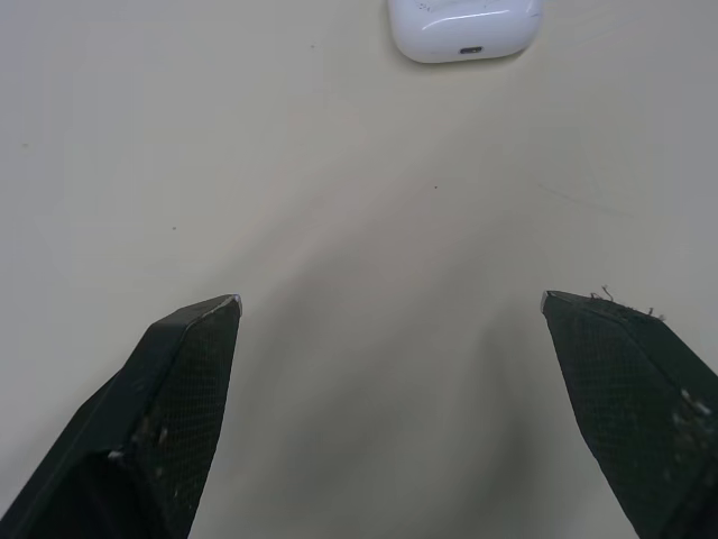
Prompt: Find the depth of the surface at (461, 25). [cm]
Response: 13.2 centimetres

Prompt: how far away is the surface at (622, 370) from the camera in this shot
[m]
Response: 0.073 metres

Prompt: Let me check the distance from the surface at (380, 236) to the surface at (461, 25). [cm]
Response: 6.8 centimetres

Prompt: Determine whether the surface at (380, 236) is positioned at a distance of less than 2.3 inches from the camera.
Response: No

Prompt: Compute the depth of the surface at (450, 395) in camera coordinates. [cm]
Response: 11.5 centimetres

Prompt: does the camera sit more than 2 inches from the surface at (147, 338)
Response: Yes

